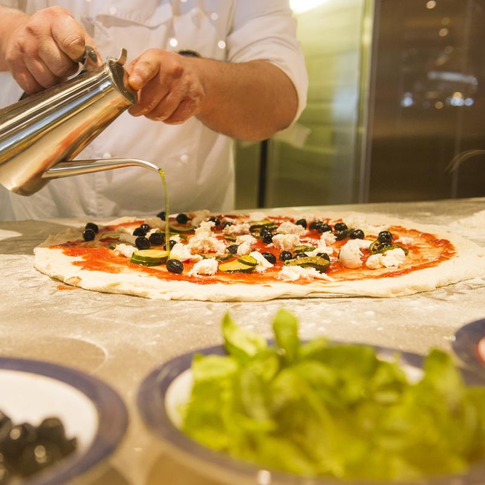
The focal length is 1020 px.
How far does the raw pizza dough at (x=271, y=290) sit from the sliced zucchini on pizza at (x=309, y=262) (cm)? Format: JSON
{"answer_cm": 10.1}
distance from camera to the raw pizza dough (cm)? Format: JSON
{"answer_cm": 94.1}
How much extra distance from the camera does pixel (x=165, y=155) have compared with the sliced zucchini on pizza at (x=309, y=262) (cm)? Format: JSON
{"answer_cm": 37.3}
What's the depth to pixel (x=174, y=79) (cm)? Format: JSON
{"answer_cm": 114.0}
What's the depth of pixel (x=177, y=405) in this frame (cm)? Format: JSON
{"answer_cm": 65.5}
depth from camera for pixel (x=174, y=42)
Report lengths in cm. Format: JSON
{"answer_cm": 138.6}
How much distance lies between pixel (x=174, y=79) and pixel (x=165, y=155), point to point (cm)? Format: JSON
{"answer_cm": 26.7}
